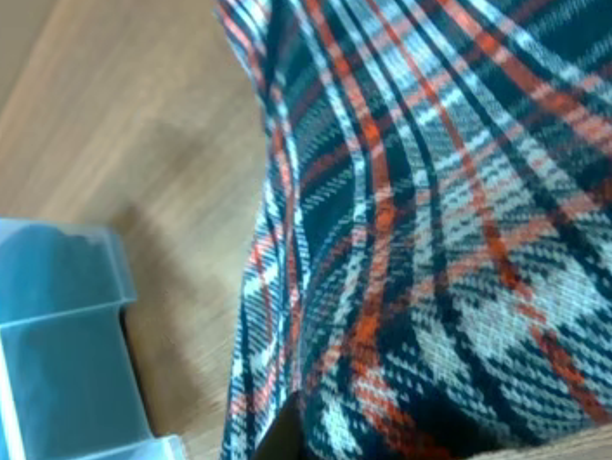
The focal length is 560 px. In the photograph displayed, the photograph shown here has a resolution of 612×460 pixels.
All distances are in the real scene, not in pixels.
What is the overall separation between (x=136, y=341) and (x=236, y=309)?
124mm

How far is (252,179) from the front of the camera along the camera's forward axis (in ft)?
1.105

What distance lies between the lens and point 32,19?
521 mm

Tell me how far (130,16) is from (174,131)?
10.5 cm

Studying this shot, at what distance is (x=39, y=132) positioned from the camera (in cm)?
54.3

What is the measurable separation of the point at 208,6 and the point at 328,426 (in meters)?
0.337

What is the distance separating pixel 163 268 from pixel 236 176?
0.334 feet

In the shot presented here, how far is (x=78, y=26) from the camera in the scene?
48.1cm

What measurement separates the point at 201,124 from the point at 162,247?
9.4 cm

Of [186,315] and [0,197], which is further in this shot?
[0,197]

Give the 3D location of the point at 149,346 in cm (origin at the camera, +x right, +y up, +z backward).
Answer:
(-11.2, -8.4, -42.2)

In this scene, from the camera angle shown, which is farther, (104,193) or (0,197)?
(0,197)

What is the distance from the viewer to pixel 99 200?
467 mm

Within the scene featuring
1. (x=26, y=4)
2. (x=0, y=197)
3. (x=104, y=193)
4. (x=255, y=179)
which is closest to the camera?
(x=255, y=179)

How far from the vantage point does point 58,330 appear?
1.270 ft

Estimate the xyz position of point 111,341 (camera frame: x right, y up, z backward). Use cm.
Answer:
(-13.7, -7.9, -41.9)

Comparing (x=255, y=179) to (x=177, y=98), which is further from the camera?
(x=177, y=98)

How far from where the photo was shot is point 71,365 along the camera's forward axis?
38.5 centimetres

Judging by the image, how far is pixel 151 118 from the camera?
0.410 metres

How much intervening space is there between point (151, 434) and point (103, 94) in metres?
0.260

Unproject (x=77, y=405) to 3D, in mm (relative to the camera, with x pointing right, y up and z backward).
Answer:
(-144, -111, -375)

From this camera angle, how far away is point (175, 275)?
0.396 meters

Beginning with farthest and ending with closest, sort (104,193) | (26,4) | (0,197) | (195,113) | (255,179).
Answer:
(0,197) → (26,4) → (104,193) → (195,113) → (255,179)
